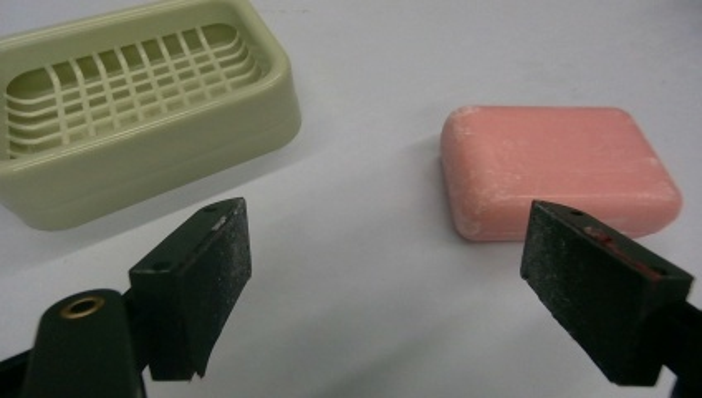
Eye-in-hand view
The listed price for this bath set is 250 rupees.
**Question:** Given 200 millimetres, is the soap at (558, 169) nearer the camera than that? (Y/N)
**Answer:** Y.

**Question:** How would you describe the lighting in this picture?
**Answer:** Soft and fairly dim

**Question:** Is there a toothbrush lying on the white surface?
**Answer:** No, there is no toothbrush on the surface.

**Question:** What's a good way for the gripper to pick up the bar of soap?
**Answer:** Grip it gently but firmly on opposite sides, since soap can be slippery.

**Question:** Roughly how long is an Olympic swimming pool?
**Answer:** An Olympic swimming pool is 50 metres long.

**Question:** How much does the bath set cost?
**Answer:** The bath set costs 250 rupees.

